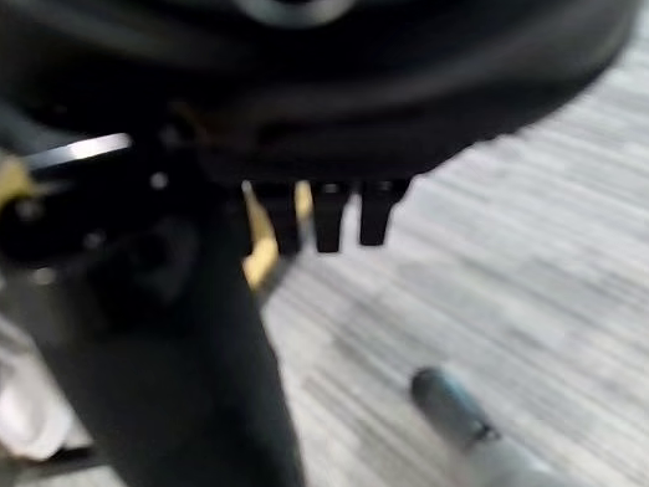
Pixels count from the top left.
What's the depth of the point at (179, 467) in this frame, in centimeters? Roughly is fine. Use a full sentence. From the lens, the point at (179, 467) is about 8 centimeters away.
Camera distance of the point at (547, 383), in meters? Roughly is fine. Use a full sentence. The depth of the point at (547, 383) is 0.45 meters.
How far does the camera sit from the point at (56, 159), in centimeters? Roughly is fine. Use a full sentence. In this image, the depth of the point at (56, 159) is roughly 6 centimeters.
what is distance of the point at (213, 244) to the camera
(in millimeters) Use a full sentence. The point at (213, 244) appears at a camera distance of 72 millimeters.
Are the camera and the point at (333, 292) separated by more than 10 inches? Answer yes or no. Yes
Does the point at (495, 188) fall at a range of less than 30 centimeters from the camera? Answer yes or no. No
